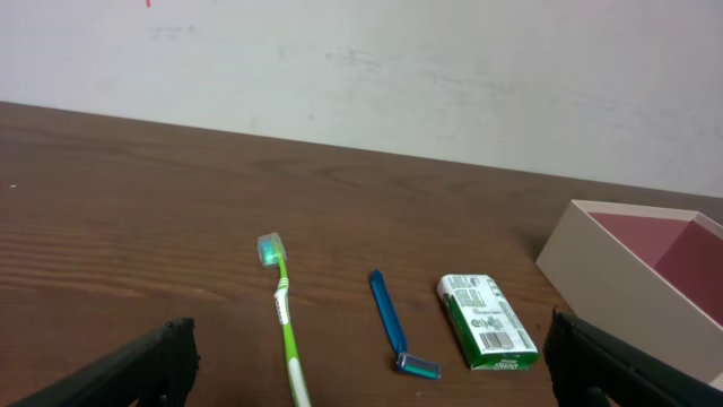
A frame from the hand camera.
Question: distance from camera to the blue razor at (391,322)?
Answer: 12.2 in.

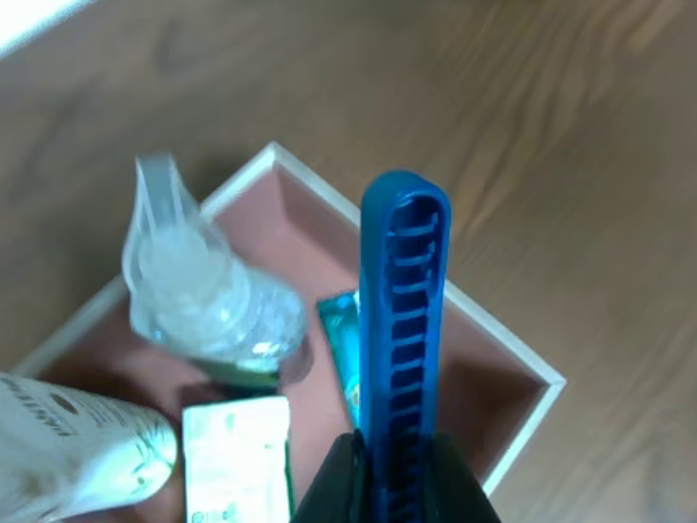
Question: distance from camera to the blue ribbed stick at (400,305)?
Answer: 2.8 in.

